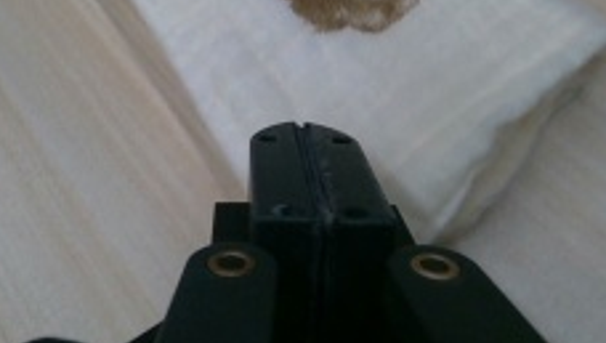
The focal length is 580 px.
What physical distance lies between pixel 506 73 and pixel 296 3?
5.0cm

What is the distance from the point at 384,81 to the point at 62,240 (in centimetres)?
7.7

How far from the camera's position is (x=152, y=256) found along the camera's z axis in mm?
123

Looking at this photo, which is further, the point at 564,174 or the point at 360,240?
the point at 564,174

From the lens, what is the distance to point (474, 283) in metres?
0.069

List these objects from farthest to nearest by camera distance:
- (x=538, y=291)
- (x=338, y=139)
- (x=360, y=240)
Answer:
(x=538, y=291)
(x=338, y=139)
(x=360, y=240)

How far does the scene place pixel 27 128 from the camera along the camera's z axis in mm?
135

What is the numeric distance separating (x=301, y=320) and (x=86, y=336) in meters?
0.061

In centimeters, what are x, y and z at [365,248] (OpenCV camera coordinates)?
(0.8, 0.9, 7.4)

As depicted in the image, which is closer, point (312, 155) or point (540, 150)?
point (312, 155)

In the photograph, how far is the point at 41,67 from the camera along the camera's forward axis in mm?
142

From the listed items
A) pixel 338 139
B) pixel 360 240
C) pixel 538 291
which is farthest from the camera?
pixel 538 291

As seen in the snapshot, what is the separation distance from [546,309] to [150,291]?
0.078m

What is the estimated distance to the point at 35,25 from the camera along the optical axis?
147 mm

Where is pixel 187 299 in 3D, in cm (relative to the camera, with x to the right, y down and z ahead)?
(-1.3, 1.4, 6.3)

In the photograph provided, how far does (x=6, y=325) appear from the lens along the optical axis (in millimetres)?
118

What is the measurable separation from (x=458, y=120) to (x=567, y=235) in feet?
0.122

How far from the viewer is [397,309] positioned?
0.068 meters

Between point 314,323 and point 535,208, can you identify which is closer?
point 314,323

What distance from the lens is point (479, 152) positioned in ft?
0.331

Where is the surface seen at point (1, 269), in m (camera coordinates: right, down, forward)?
(-0.067, 0.022, 0.123)

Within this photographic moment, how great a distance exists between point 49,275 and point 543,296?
101 millimetres

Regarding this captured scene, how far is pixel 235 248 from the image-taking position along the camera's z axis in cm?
7.2
